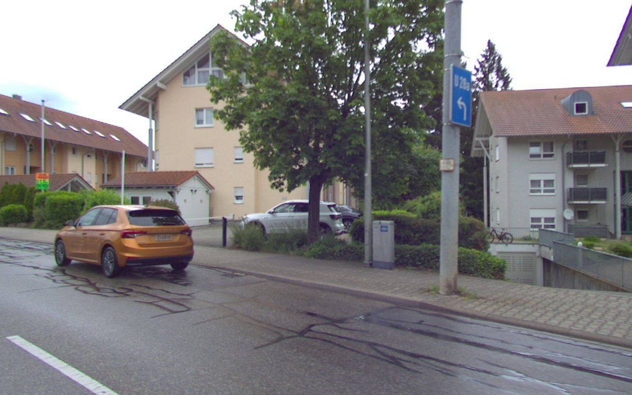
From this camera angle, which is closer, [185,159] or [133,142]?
[185,159]

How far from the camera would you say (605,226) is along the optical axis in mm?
33329

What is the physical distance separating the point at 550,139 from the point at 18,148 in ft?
161

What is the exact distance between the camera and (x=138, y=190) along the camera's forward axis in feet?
89.3

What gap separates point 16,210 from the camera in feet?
84.7

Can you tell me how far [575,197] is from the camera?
33851mm

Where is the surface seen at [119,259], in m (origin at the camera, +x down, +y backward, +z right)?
(1.14, -8.57, -3.74)

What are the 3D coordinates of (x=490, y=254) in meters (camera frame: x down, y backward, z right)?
(1.14, -9.17, 3.61)

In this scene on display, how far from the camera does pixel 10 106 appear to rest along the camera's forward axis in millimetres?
48120

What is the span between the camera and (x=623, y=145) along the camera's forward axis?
117 feet

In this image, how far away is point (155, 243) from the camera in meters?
8.33

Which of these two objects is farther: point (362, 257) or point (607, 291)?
point (607, 291)

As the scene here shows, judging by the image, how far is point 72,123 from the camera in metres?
56.4

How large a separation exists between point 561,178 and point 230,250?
30463 mm

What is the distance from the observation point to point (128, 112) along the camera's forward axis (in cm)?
3227

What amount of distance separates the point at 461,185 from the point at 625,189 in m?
40.7

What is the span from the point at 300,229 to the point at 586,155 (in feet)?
90.8

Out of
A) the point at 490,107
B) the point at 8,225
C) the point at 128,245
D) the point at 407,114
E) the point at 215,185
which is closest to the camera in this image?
the point at 128,245

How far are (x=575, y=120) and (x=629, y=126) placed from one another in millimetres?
3646

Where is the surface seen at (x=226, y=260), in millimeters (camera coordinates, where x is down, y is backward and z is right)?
(1617, -11766, -2344)

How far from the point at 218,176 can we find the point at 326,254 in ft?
68.4

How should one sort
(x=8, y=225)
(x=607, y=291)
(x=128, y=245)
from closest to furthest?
(x=128, y=245), (x=607, y=291), (x=8, y=225)

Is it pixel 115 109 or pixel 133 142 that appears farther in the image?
pixel 133 142
